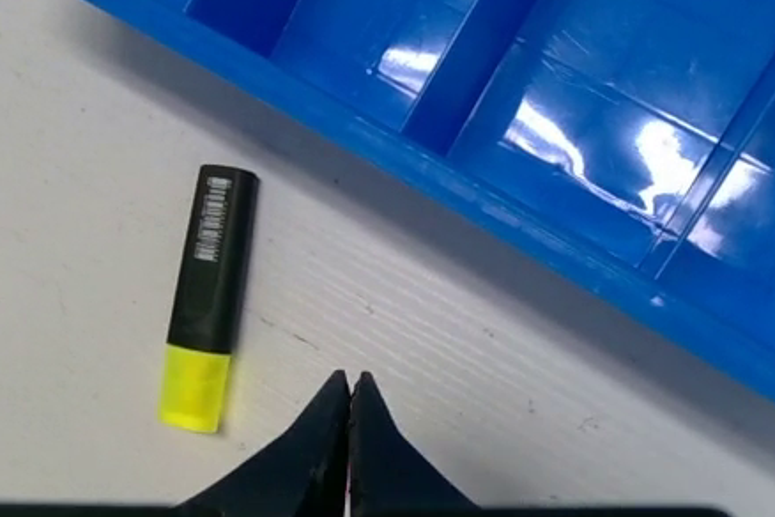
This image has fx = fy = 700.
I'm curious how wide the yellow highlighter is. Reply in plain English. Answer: The yellow highlighter is roughly 26 millimeters across.
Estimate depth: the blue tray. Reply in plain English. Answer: The blue tray lies at roughly 233 millimeters from the camera.
